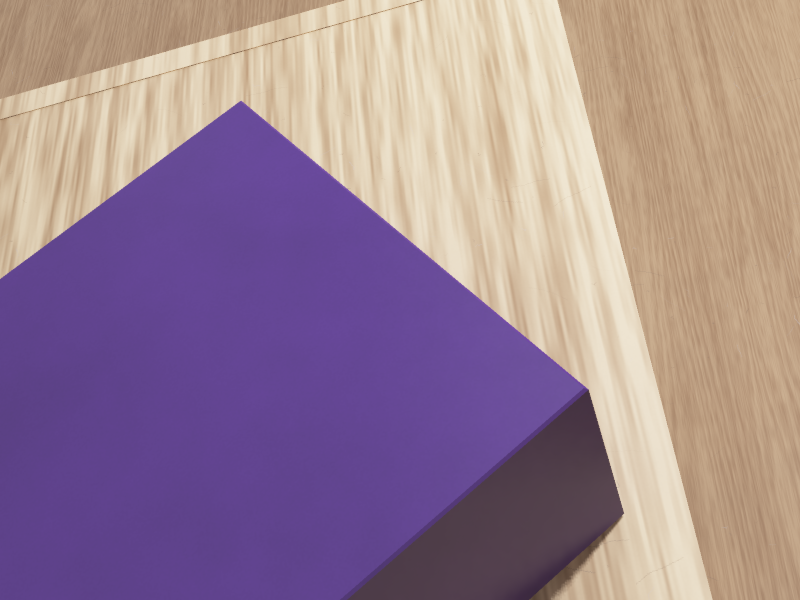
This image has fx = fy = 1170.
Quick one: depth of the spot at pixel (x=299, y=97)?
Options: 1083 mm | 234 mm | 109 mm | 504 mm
504 mm
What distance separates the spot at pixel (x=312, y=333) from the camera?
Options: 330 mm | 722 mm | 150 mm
330 mm
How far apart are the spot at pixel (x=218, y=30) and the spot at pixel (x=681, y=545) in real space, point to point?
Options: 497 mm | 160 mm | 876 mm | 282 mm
876 mm
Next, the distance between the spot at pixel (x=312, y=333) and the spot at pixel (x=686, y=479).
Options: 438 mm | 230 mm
438 mm
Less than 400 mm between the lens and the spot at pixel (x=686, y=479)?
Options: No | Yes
No
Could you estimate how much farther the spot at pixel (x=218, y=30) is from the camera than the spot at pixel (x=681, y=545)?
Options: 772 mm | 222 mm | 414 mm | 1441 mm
772 mm
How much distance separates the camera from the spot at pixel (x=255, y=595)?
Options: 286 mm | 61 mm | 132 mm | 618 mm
286 mm
